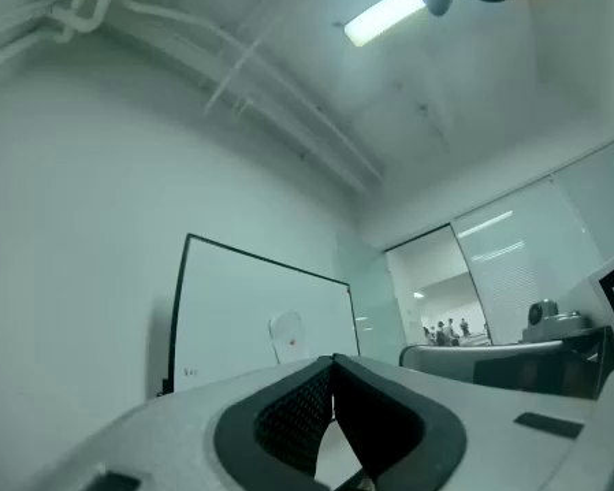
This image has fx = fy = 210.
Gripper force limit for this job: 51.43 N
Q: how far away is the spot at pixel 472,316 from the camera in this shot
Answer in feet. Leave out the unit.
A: 5.5
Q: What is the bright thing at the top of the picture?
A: It is a rectangular ceiling light that is switched on.
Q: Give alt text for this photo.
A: Low wide-angle view past a dark gripper toward a whiteboard and glass panels in a pale room.
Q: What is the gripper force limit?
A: The gripper force limit is 51.43 N.
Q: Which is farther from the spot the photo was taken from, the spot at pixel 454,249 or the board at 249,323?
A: spot at pixel 454,249
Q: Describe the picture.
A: A tilted wide-angle view from a low spot shows a pale room with a whiteboard, ceiling pipes and a light, glass panels with an opening through which people can be seen, and dark gripper parts in the foreground.
